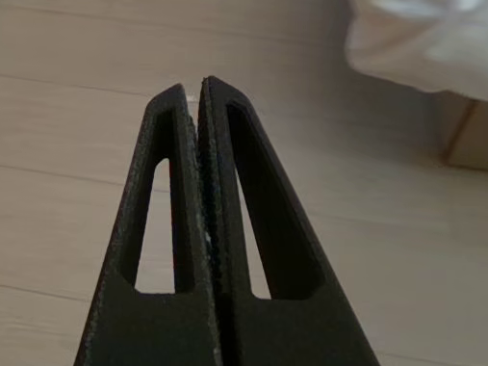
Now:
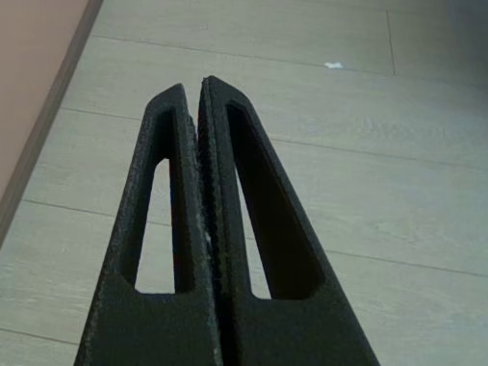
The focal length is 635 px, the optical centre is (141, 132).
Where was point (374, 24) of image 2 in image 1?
[240, 53]
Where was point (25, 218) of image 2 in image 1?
out of view
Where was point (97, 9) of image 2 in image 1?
out of view
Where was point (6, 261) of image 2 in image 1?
out of view
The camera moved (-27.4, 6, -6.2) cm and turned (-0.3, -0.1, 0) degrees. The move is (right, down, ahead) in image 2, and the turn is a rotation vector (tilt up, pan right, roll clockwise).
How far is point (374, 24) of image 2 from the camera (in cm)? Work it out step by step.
Match in image 1: (240, 53)
Lens distortion: small
With the camera's turn undone = (240, 53) rotated by (0.3, 0.1, 0) degrees = (241, 50)
Shift in x = 241 - 374 = -133 px
Pixels from centre = 241 - 141 = 100 px
Depth = (focal length * move right - pixels from centre * move ahead) / shift = (635 * (-27.4) - 100 * (-6.2)) / (-133) = (-17399 - (-620)) / (-133) = -16779 / (-133) = 126.2 cm
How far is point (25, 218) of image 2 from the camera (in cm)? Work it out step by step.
Match in image 1: out of view, so can't triangulate
Depth ≈ 92.8 cm
